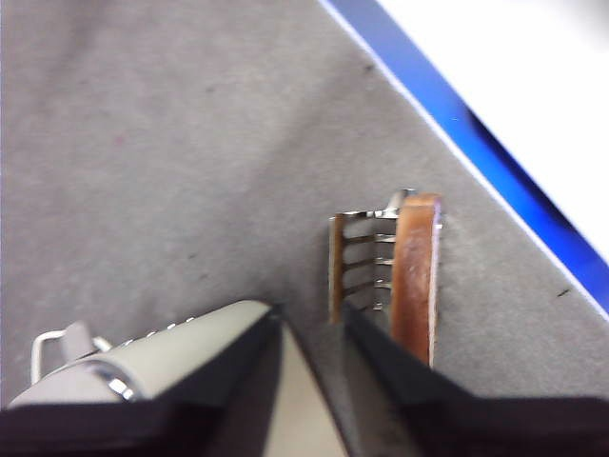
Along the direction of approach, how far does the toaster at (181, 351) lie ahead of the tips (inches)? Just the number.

5.0

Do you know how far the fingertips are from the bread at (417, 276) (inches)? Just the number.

3.4

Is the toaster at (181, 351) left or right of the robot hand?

left

